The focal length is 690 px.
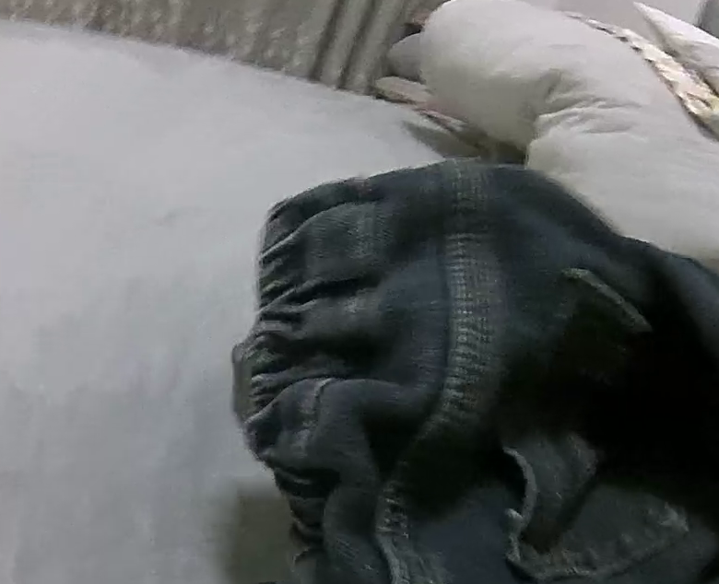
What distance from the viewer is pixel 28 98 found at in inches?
28.68

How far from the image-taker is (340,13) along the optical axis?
2.379 metres

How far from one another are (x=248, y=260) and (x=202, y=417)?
200 mm

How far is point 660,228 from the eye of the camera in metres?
0.703

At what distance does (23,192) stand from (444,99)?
0.895m

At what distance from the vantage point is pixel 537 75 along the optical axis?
921 millimetres

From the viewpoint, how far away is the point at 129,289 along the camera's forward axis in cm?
39.6

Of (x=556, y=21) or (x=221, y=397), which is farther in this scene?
(x=556, y=21)

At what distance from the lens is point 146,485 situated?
0.254 metres

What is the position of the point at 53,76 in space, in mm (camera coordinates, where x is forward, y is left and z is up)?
(856, 418, 316)

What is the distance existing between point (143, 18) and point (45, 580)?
2.387m

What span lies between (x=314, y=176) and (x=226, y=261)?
0.993 ft

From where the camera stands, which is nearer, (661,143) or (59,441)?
(59,441)

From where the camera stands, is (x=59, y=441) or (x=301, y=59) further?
(x=301, y=59)

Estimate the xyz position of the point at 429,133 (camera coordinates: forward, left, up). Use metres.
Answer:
(1.393, -0.139, 0.332)

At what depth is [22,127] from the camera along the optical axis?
62.6 centimetres

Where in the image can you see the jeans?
(478, 390)

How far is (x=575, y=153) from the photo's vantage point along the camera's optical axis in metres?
0.824
